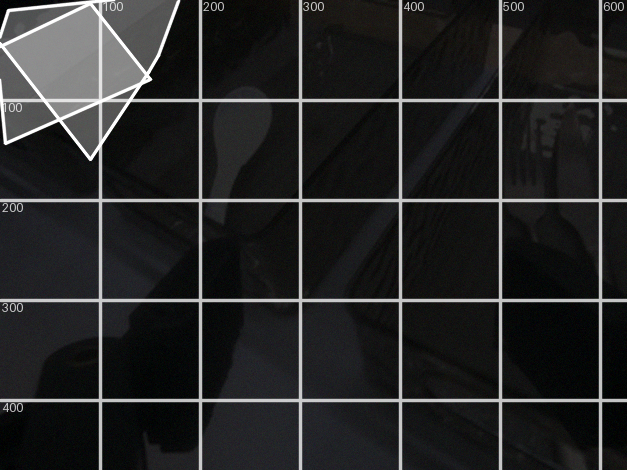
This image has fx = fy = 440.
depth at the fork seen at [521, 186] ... 26.6 centimetres
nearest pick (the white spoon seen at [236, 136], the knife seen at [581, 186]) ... The knife
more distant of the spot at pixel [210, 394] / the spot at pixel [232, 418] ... The spot at pixel [232, 418]
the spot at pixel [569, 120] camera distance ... 29.2 centimetres
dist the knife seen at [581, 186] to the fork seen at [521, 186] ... 3.4 centimetres
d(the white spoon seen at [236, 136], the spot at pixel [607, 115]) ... 25.4 centimetres
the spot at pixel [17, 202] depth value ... 32.5 centimetres
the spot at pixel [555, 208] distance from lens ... 25.4 centimetres
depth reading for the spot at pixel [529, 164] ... 27.5 centimetres
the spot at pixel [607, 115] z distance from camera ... 28.9 centimetres
